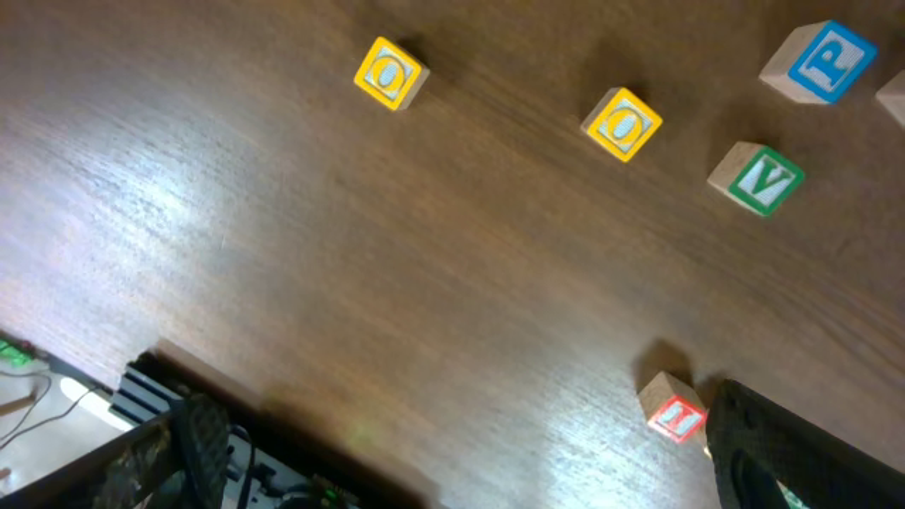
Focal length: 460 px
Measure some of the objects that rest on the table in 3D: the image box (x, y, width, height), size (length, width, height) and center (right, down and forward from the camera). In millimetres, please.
- yellow letter block: [354, 37, 76, 73]; [33, 31, 34]; [-34, -108, 278] mm

